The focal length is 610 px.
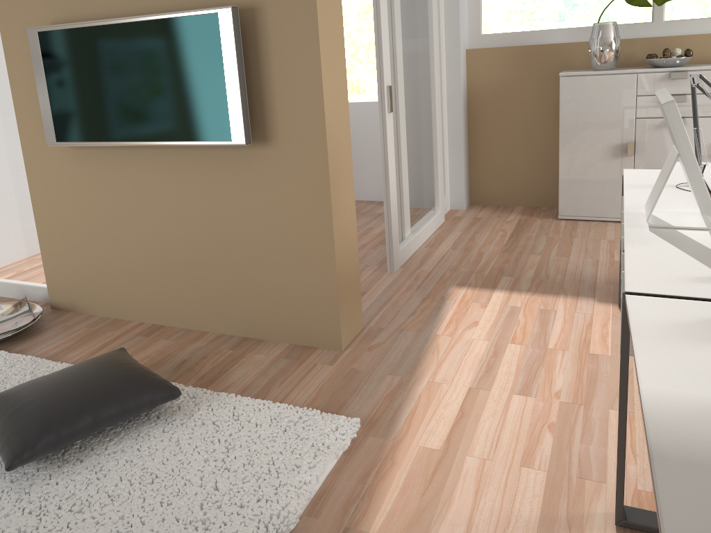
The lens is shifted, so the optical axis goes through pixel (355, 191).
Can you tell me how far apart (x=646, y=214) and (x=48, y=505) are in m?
2.13

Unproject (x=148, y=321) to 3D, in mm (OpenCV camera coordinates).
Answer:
(-1092, 691, 3230)

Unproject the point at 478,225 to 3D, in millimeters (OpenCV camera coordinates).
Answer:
(929, 263, 4607)

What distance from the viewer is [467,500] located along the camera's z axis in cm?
182

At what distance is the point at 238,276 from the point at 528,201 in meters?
2.93

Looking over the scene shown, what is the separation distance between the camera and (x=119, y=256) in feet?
10.5

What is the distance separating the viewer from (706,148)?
4.13 meters

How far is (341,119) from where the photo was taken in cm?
271

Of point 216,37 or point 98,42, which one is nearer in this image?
point 216,37

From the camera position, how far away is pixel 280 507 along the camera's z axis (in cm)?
180

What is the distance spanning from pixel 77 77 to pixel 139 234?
0.82 m

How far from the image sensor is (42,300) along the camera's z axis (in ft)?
11.9

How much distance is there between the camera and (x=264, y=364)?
2717 millimetres

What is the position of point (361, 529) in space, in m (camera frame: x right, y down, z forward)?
(0.02, 0.96, 1.73)

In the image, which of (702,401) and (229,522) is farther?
(229,522)

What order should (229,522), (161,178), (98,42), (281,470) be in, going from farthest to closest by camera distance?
(161,178) > (98,42) > (281,470) > (229,522)

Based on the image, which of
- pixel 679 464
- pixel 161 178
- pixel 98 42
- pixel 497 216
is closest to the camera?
pixel 679 464

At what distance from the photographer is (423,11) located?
166 inches

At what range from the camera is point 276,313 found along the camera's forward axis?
2888mm

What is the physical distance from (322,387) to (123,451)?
77 centimetres

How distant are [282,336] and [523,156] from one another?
2868mm

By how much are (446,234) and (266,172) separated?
2.06 metres

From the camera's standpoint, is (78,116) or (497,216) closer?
(78,116)
